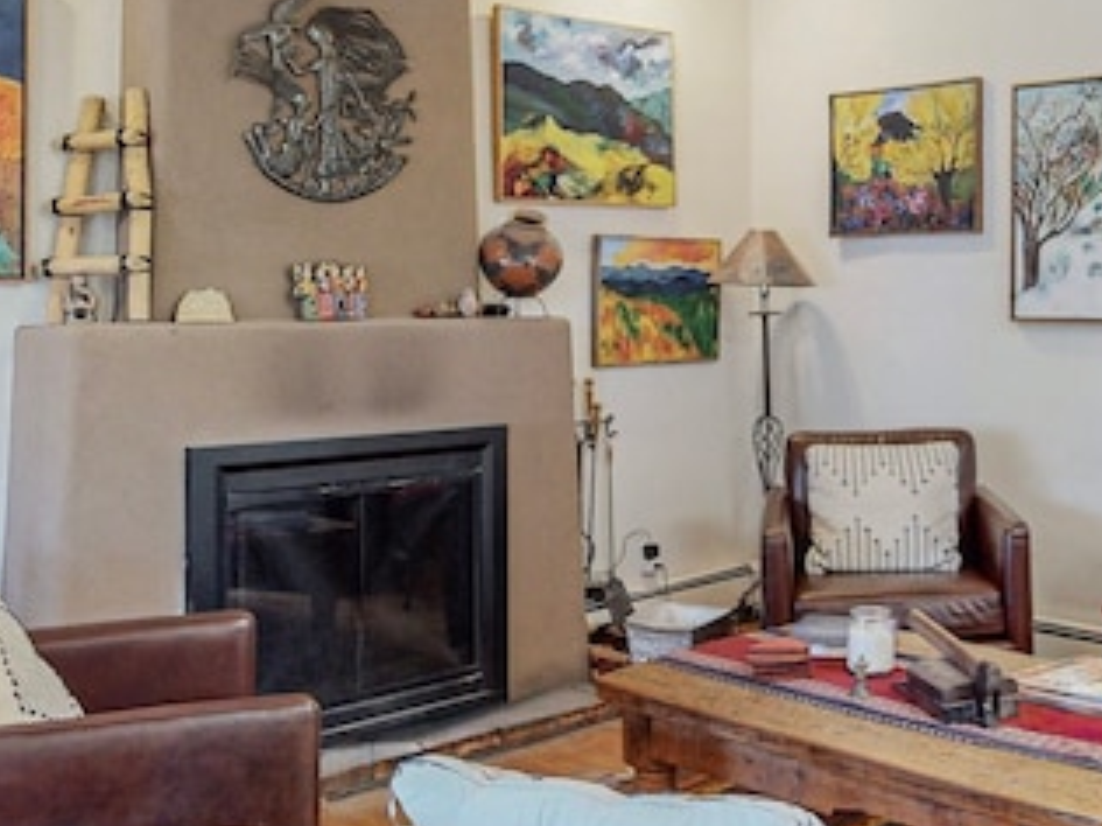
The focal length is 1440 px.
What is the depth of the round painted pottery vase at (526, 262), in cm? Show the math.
Edges: (520, 212), (520, 300)
Real size ~ 29.2 cm
Size in pixels = 300 - 212 = 88 px
Depth = focal length * real size / size in pixels = 1440 * 29.2 / 88 = 477.8 cm
